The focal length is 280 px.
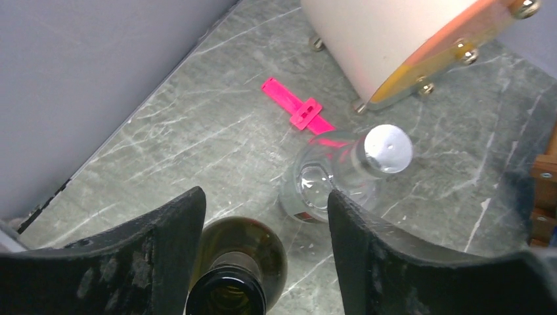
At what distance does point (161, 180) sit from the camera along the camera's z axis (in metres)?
0.386

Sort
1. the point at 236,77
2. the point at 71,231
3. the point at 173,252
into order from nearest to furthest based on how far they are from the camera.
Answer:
the point at 173,252 → the point at 71,231 → the point at 236,77

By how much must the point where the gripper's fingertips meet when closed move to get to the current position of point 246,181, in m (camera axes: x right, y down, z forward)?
(-0.038, 0.014, 0.250)

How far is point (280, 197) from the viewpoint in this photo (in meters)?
0.397

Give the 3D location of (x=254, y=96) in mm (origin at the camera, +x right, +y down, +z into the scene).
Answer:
(-35, -96, 430)

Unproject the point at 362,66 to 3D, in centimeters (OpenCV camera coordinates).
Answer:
(9.6, -10.4, 31.7)

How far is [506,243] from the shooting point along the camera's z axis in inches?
16.53

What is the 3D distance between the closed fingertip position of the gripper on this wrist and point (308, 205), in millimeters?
128

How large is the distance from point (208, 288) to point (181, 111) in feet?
1.143

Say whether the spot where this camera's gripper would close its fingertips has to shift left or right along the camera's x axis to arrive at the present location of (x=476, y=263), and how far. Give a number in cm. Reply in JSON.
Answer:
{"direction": "right", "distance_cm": 3.6}

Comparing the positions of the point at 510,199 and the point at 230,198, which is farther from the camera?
the point at 510,199

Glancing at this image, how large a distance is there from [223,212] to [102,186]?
0.541 feet

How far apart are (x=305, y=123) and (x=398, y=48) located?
0.178 m

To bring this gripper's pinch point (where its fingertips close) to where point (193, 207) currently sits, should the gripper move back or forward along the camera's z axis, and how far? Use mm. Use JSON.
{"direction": "back", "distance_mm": 23}

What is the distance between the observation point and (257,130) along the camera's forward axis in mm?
418

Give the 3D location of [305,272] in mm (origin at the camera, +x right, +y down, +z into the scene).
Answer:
(37, 152, 379)

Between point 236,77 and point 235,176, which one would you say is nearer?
point 235,176

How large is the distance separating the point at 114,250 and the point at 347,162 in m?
0.171

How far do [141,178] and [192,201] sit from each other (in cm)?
29.8

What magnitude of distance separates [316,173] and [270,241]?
81 mm

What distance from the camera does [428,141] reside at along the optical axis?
445 mm

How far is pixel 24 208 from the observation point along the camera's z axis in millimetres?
364

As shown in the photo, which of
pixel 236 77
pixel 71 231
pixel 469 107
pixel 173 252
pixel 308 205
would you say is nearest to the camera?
pixel 173 252

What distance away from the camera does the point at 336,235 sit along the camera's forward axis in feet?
0.410

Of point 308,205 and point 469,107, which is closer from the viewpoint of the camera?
point 308,205

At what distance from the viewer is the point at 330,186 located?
0.250 meters

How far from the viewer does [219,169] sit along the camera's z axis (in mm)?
398
